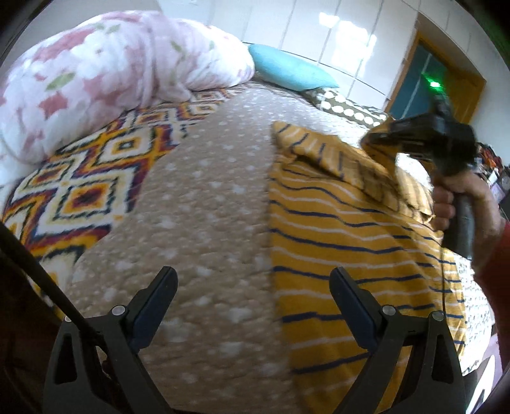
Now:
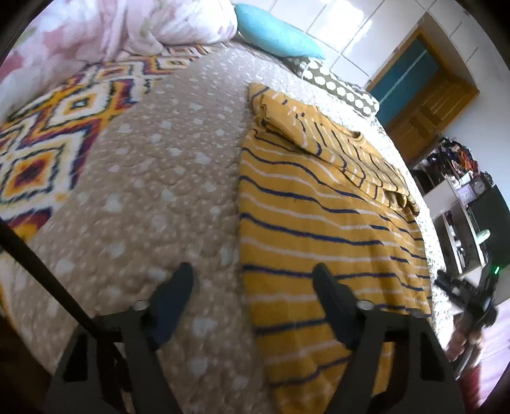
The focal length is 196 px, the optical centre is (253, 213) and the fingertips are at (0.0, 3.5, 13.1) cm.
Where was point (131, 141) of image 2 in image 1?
[177, 177]
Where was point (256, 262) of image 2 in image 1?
[285, 266]
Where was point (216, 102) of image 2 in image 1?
[245, 142]
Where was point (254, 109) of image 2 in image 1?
[280, 145]
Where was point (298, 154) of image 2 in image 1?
[320, 179]
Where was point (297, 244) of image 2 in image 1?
[321, 253]
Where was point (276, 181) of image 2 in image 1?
[301, 203]
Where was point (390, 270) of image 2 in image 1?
[414, 273]
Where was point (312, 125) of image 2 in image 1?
[333, 153]
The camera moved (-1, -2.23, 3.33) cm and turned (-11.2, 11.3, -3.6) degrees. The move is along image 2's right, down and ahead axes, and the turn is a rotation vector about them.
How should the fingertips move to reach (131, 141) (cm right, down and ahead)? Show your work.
Same point in image 1: (177, 177)
Lens distortion: too large to triangulate
Depth ≈ 15.6 cm
Right of the camera ≈ -12.0 cm
Down from the camera ≈ -7.1 cm
Offset = (right, down, depth) - fingertips = (-12.0, -7.1, 15.6) - (0.0, 3.5, 13.1) = (-12.0, -10.6, 2.5) cm
Between the fingers? no
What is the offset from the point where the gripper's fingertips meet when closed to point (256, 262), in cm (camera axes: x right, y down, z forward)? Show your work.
Same point in image 1: (285, 266)
Lens distortion: small
With the camera's turn undone = (285, 266) rotated by (11.2, -11.3, 3.6) degrees = (244, 227)
Shift in y = 227 - 262 = -35 px
Pixels from centre = 227 - 213 = 14 px
Depth = (focal length × move down - pixels from centre × move ahead) / shift = (196 × (-2.23) - 14 × 3.33) / (-35) = (-437.08 - 46.62) / (-35) = -483.7 / (-35) = 13.8 cm
Right of the camera = (x - centre x) × depth / focal length = (256 - 253) × 13.8 / 196 = 0.2 cm
Down from the camera = (y - centre y) × depth / focal length = (262 - 213) × 13.8 / 196 = 3.5 cm
Offset = (right, down, depth) - fingertips = (0.2, 3.5, 13.8) - (0.0, 3.5, 13.1) = (0.2, 0.0, 0.7) cm
Between the fingers? maybe
